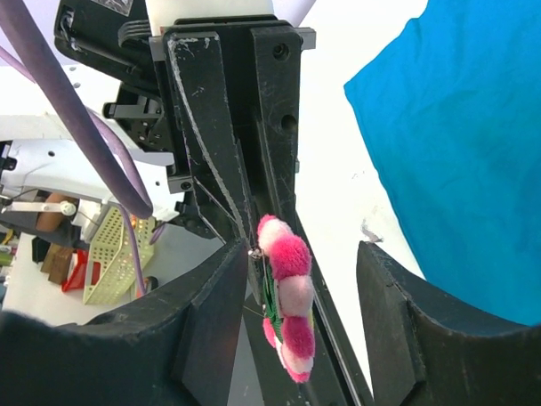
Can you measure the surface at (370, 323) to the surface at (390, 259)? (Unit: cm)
They're about 2.0 cm apart.
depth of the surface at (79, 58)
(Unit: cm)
Its depth is about 25.7 cm.
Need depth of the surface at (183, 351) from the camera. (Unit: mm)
The depth is 73 mm.
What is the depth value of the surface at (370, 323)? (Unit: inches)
Roughly 4.4 in from the viewpoint.
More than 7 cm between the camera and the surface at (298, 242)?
yes
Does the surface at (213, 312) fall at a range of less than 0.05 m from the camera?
no
